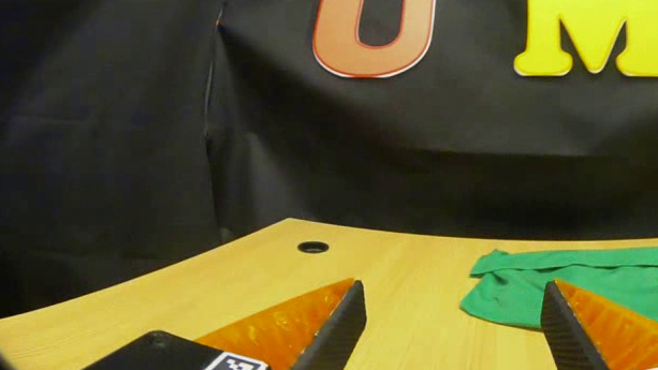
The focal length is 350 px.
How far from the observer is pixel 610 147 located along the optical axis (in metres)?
0.38

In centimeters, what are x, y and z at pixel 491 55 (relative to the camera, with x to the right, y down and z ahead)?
(24.6, -22.8, 45.2)

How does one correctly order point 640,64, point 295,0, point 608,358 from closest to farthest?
1. point 608,358
2. point 640,64
3. point 295,0

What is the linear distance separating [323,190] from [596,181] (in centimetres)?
50.4

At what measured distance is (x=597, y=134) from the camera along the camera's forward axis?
15.27 inches

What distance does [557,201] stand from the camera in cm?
45.5

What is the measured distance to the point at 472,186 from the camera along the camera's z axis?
52.2cm

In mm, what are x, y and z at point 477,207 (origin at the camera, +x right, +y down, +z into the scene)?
(241, 49, 532)

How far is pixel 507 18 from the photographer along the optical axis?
0.42 meters

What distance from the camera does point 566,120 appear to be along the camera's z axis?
413 mm

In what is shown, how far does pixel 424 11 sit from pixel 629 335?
1.957 ft

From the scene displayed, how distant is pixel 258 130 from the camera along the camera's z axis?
0.75 m

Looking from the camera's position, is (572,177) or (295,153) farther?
(295,153)

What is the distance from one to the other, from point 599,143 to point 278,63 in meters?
0.62

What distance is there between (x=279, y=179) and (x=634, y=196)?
27.15 inches

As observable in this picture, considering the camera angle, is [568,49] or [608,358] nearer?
[608,358]

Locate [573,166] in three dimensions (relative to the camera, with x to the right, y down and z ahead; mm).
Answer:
(364, -17, 423)

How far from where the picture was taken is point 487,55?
455mm

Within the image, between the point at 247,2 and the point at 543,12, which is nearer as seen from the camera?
the point at 543,12

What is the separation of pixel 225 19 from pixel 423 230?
663 millimetres

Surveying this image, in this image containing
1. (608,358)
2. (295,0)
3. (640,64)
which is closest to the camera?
(608,358)

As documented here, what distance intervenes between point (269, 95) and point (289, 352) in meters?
0.67

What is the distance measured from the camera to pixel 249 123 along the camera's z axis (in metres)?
0.75
